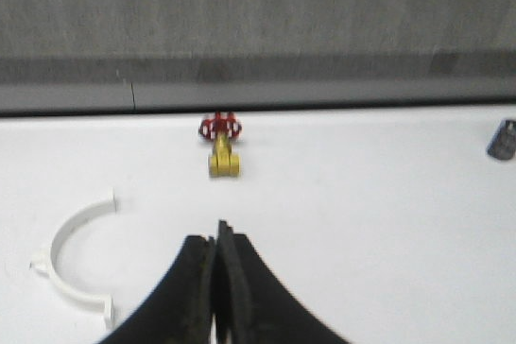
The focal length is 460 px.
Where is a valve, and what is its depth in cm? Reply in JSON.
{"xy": [220, 129], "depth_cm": 54.8}
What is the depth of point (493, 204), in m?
0.50
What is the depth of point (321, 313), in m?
0.40
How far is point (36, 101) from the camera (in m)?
0.60
